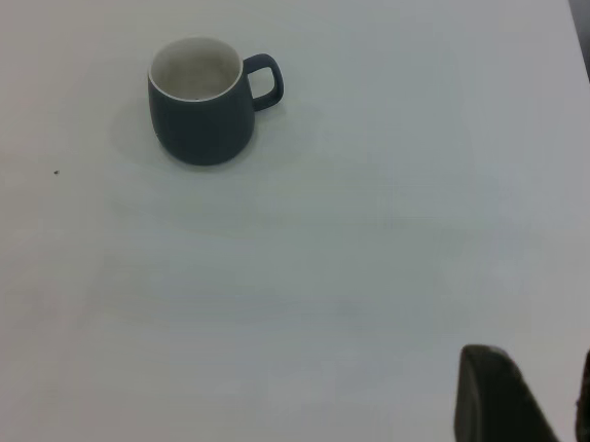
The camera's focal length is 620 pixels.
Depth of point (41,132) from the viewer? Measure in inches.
about 23.5 in
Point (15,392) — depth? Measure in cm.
about 46.8 cm
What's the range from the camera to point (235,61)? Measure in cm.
about 54.0 cm
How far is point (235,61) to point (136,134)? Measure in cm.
about 12.8 cm
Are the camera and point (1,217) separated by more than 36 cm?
yep
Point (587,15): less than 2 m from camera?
yep
